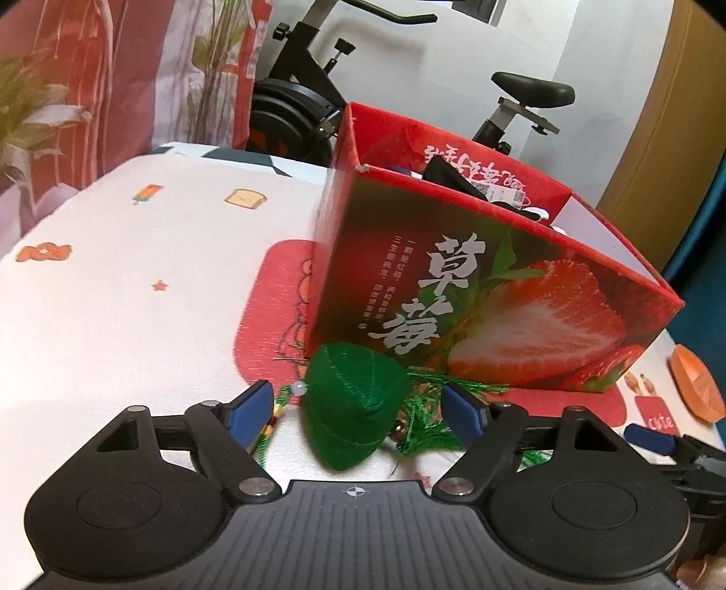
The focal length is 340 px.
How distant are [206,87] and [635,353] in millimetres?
728

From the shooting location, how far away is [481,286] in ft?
0.576

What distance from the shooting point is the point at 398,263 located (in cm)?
16.5

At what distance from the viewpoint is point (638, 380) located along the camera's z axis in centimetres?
31.2

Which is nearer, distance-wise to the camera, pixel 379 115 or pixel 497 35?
pixel 379 115

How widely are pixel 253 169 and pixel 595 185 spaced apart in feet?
2.647

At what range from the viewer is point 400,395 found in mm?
153

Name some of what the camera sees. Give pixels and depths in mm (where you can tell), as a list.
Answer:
- patterned tablecloth (136, 295): 208 mm
- green fabric pouch (350, 390): 143 mm
- red strawberry box (499, 300): 182 mm
- orange dish (697, 386)

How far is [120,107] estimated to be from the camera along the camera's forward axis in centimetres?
28.8

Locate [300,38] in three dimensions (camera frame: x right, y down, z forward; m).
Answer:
(-0.149, -0.694, 0.669)

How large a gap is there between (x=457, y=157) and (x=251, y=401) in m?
0.334

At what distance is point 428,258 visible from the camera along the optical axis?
163 millimetres

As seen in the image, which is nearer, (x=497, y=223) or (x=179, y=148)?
(x=497, y=223)

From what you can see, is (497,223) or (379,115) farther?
(379,115)

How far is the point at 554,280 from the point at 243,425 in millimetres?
176

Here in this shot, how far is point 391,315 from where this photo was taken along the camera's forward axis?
0.189m

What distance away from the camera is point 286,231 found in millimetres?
322

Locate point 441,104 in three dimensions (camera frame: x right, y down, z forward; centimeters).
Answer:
(29.2, -69.9, 100.5)
